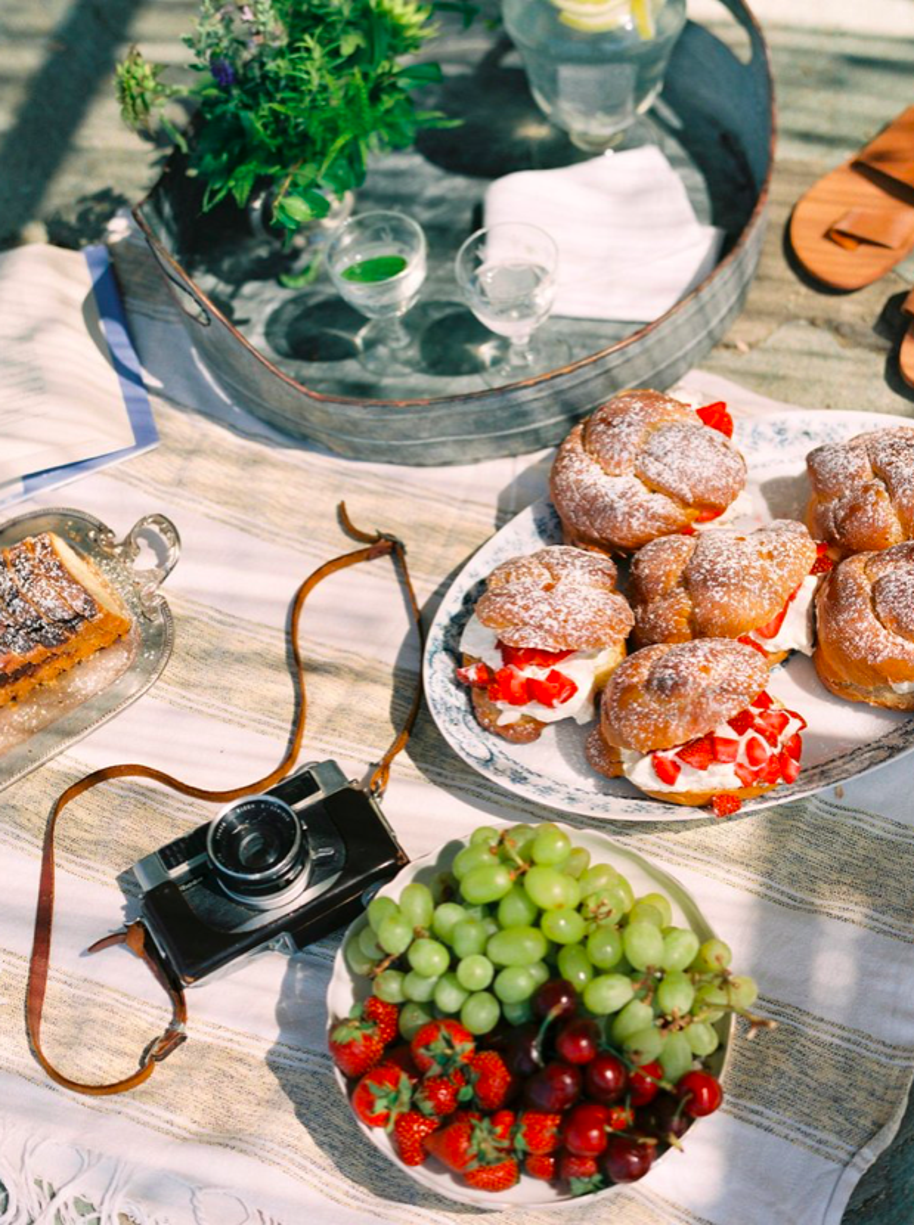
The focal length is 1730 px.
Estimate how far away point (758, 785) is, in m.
0.91
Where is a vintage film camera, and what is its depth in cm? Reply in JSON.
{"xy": [266, 874], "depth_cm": 89.0}
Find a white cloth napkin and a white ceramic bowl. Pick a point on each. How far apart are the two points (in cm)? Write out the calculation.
White cloth napkin: at (613, 233), depth: about 115.8 cm
White ceramic bowl: at (362, 988), depth: about 89.2 cm
Difference across the image: about 47.3 cm
Depth difference = 115.8 - 89.2 = 26.6 cm
Straight-line distance = sqrt(difference across the image^2 + depth difference^2) = sqrt(47.3^2 + 26.6^2) = 54.3 cm
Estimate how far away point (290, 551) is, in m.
1.10
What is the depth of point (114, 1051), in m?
0.94
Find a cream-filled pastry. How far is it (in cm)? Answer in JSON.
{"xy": [696, 725], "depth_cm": 89.5}
